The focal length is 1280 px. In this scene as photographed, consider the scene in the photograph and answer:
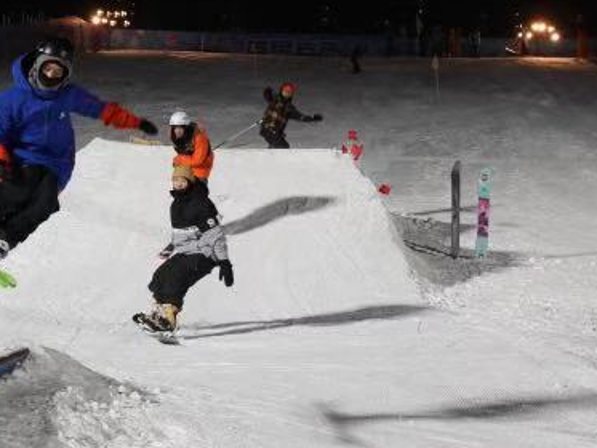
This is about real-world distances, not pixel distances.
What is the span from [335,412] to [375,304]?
5445 mm

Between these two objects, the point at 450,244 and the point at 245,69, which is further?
the point at 245,69

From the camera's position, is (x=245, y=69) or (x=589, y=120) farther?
(x=245, y=69)

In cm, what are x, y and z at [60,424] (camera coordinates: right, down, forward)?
(-136, 115, 735)

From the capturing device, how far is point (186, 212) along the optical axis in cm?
1192

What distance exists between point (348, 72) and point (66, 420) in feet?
133

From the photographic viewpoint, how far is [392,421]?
9.09m

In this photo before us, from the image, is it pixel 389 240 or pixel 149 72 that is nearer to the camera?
pixel 389 240

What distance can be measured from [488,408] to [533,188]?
17.0 m

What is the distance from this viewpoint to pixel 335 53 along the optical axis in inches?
2363

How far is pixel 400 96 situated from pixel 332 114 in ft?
13.9

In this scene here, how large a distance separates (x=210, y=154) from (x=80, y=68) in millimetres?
37666

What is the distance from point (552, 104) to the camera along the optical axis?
37.9m

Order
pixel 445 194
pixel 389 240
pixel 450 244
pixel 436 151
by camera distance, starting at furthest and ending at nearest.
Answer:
pixel 436 151
pixel 445 194
pixel 450 244
pixel 389 240

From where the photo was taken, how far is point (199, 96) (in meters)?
39.7

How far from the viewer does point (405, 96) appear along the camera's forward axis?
39445 millimetres

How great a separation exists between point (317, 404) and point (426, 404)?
0.89 meters

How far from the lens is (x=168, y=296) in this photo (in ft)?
39.1

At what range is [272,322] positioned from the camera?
45.2 feet

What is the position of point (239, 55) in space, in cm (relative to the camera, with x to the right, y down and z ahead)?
(-258, -737, 5563)

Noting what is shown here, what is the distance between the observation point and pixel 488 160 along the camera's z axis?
2932 cm

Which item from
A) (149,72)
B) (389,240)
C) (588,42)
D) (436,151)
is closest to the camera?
(389,240)

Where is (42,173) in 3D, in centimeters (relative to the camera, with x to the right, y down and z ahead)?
(-182, -36, 904)
